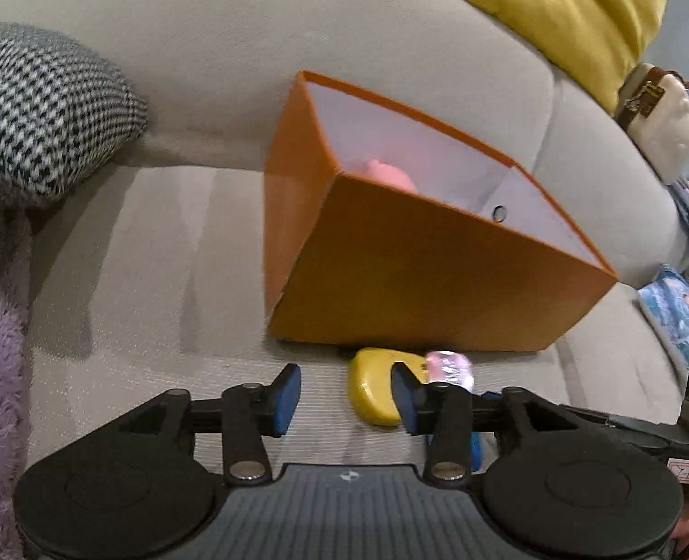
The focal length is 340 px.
Operator: How far does the spot at (319,168) lie from the point of view of this shot?
Robot: approx. 14.6 centimetres
Operator: Could you estimate how far the spot at (120,426) is from the camera?
Robot: approx. 6.5 centimetres
Operator: From the camera, how far is the spot at (156,427)?
Robot: approx. 7.5 centimetres
Operator: From the camera, how far is the spot at (94,367)?
Robot: approx. 15.1 centimetres
Operator: Please compute the straight-line distance between the spot at (156,427) and the spot at (417,84).
Robot: approx. 37.1 centimetres
Operator: The spot at (120,426) from the spot at (319,168), distance?
Robot: approx. 12.6 centimetres
Operator: The spot at (417,84) is how far from the camera?
Robot: approx. 31.7 centimetres
